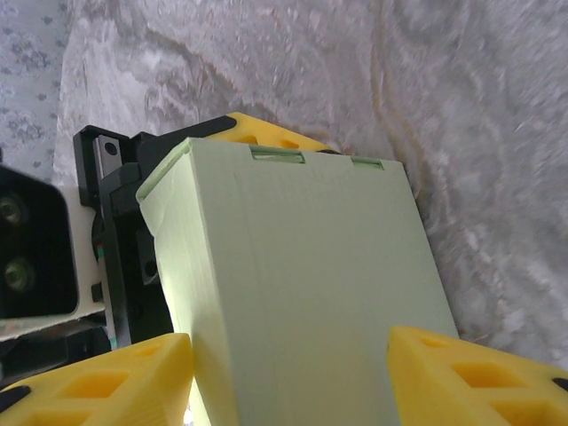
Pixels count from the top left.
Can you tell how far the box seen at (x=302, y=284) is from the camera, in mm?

94

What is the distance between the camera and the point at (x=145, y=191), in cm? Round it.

11

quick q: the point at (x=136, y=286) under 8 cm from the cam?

No

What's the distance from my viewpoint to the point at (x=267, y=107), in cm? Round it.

21

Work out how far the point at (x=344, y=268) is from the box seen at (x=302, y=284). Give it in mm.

18

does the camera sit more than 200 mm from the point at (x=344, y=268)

No

